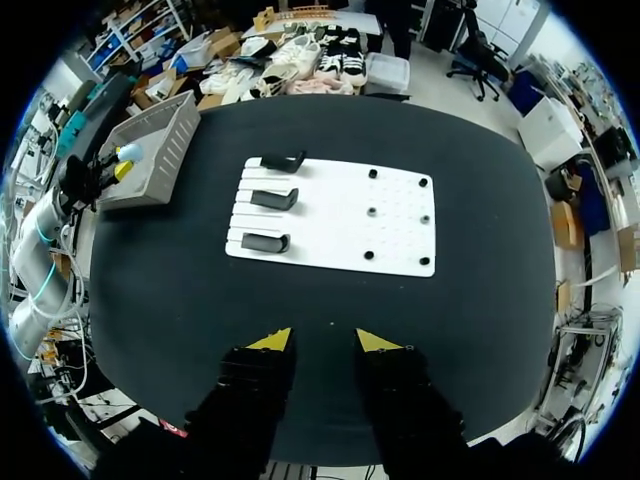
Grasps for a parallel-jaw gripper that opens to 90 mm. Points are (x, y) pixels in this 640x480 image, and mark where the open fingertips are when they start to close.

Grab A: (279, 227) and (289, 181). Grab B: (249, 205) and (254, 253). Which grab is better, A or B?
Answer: A

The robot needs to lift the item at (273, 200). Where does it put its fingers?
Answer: [[274, 218], [279, 189]]

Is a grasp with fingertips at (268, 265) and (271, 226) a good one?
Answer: Yes

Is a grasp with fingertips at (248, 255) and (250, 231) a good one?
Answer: Yes

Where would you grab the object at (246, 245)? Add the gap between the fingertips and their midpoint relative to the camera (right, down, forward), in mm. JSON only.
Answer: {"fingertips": [[267, 261], [271, 230]], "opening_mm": 43, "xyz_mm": [-73, -7, 273]}

